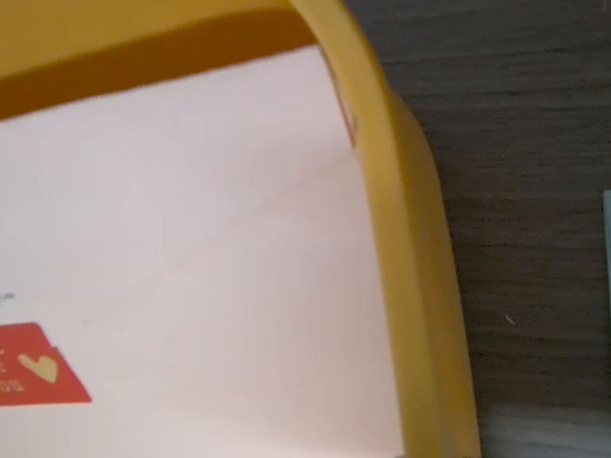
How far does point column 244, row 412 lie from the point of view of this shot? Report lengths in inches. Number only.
5.3
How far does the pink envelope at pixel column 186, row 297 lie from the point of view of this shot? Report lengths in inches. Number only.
5.1
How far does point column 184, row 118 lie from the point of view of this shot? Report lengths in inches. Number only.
4.4
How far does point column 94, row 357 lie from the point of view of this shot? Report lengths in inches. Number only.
5.8
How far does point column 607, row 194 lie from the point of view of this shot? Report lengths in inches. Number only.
4.6
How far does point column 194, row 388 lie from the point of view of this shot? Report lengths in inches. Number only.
5.4
